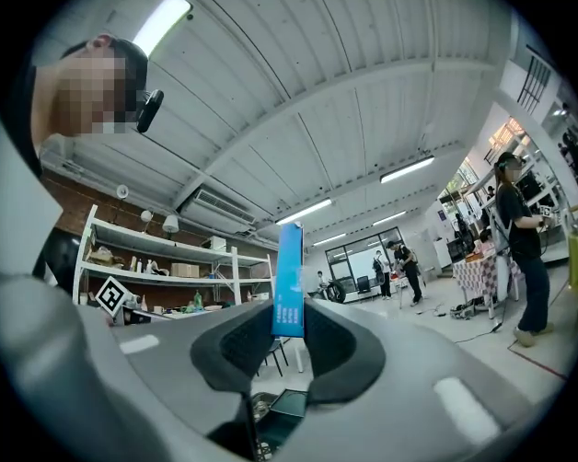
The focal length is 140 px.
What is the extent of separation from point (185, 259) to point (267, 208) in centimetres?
189.6

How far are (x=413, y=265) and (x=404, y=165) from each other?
230.3cm

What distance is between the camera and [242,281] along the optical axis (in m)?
2.192

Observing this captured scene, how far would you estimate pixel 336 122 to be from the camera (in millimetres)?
1475

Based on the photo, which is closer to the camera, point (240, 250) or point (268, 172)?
point (268, 172)

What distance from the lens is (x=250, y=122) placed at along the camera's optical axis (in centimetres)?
132.8

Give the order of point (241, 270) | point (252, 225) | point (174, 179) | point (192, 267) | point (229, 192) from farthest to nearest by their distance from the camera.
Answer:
point (252, 225) > point (241, 270) > point (229, 192) > point (174, 179) > point (192, 267)

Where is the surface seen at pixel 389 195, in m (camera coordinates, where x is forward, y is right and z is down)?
(3.419, 2.904, -1.025)

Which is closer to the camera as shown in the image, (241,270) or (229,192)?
(229,192)

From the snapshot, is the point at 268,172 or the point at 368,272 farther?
the point at 368,272

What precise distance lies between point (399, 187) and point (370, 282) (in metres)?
3.612

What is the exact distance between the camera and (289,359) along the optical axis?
1.785 m

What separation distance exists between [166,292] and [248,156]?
2.295m

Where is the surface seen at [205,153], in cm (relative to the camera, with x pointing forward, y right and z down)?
(152.2, -109.4, -102.5)

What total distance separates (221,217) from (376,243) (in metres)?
5.304

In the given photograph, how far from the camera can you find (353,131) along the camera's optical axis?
5.258 ft

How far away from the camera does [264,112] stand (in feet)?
4.116

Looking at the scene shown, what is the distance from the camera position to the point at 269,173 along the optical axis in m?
2.123

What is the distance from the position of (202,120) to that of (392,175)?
292.2 cm

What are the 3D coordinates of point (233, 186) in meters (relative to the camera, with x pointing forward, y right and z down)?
(2.213, -0.951, -0.764)

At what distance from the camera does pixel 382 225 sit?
479.0cm

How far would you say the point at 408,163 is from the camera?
7.096 ft

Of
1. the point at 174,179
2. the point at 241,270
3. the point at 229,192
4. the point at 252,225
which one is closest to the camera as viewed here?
the point at 174,179
